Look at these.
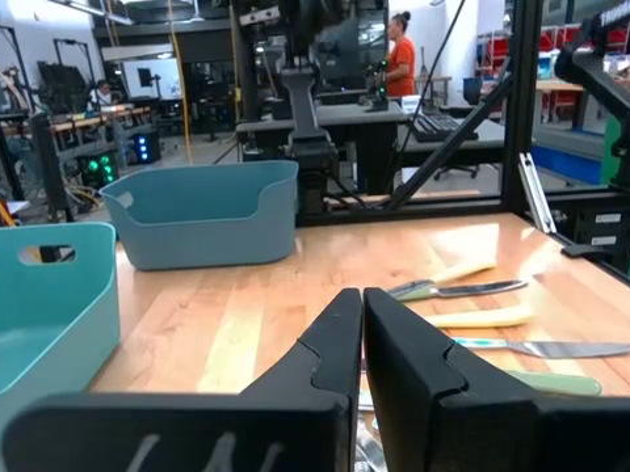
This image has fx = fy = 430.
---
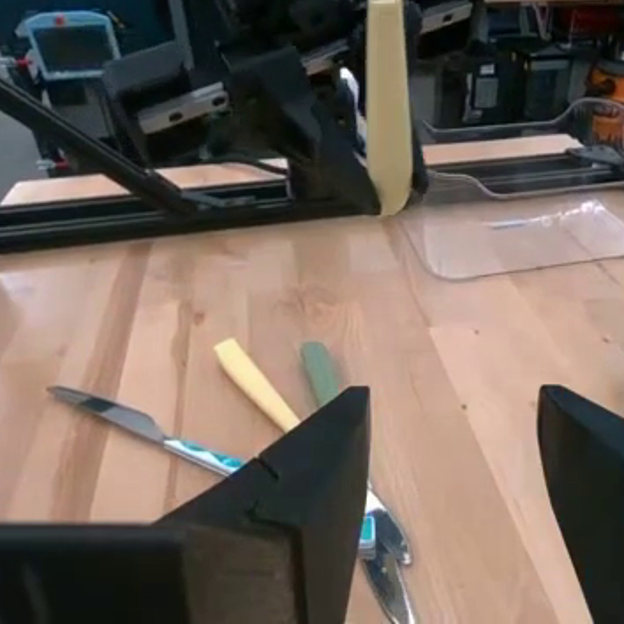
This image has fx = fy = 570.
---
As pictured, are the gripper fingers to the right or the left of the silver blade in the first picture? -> left
